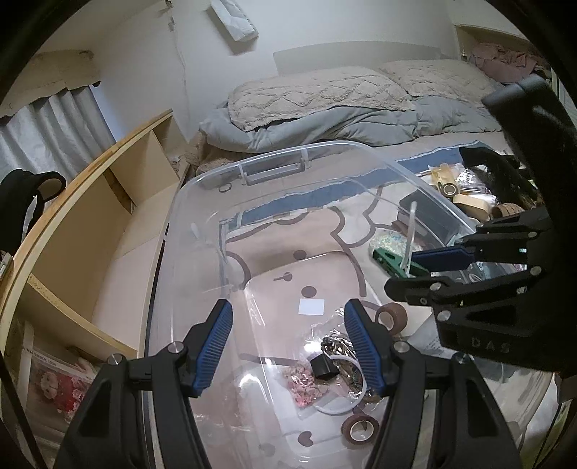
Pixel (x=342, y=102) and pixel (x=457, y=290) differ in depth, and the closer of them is pixel (x=457, y=290).
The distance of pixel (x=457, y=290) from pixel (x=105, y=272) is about 0.78 metres.
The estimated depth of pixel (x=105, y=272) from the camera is 0.52 metres.
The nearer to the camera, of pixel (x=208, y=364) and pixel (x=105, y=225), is pixel (x=208, y=364).
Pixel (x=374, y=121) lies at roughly 0.63 metres from the camera.
